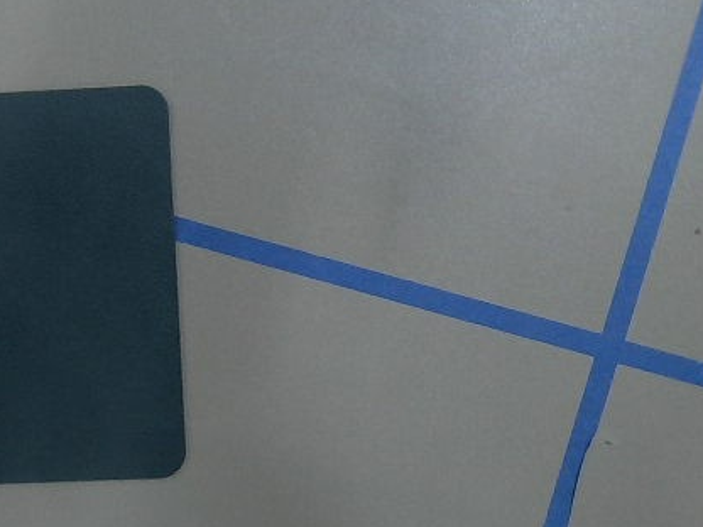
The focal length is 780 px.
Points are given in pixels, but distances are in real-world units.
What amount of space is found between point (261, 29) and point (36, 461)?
0.205 metres

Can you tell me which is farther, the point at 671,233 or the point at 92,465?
the point at 671,233

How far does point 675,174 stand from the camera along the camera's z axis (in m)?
0.340

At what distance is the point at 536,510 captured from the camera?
333 mm

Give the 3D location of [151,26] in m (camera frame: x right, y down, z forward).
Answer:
(-0.083, -0.099, 0.326)

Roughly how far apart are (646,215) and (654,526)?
13.2cm

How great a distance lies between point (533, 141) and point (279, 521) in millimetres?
193

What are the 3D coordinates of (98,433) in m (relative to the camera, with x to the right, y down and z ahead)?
(-0.107, 0.072, 0.320)

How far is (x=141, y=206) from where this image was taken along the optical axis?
0.323 m

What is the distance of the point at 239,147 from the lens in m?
0.327

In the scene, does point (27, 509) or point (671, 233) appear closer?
point (27, 509)

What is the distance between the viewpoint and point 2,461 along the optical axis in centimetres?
31.7

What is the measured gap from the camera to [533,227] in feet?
1.100

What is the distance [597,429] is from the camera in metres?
0.336

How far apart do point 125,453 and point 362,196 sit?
14.8cm

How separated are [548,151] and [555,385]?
0.099 meters

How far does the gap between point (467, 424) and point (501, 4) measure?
17.6 centimetres

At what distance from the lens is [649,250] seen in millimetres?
339

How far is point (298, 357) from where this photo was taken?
327 mm

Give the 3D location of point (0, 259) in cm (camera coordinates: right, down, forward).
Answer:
(-14.7, -0.2, 31.8)
